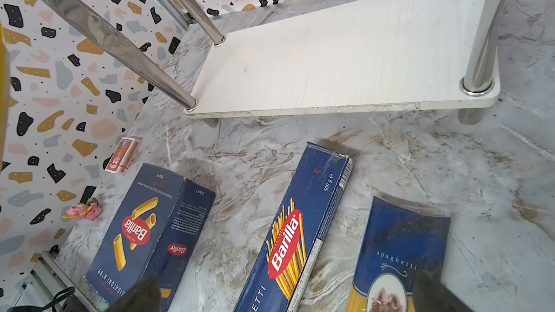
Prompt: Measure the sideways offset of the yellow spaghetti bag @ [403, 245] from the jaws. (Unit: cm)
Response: 12.5 centimeters to the right, more or less.

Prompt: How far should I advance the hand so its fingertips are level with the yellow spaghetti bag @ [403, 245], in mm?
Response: 140 millimeters ahead.

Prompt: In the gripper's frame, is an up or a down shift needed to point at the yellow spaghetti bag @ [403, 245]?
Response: It's down.

